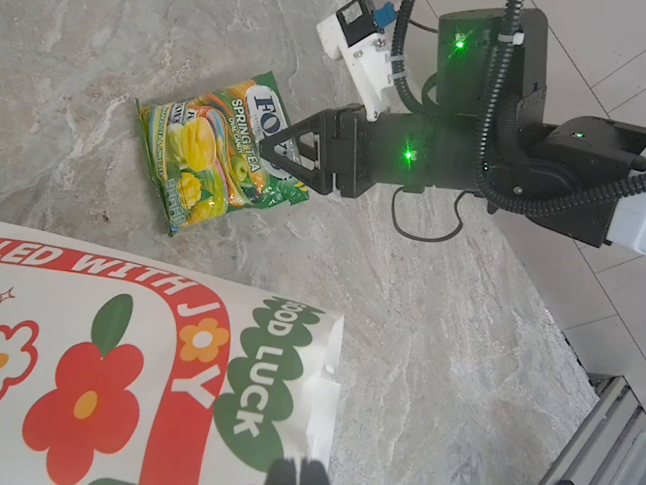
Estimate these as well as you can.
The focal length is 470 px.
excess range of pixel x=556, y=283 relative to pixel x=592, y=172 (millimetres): 451
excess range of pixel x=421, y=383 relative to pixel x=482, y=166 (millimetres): 182
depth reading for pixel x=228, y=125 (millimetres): 456
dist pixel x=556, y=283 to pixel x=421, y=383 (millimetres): 349
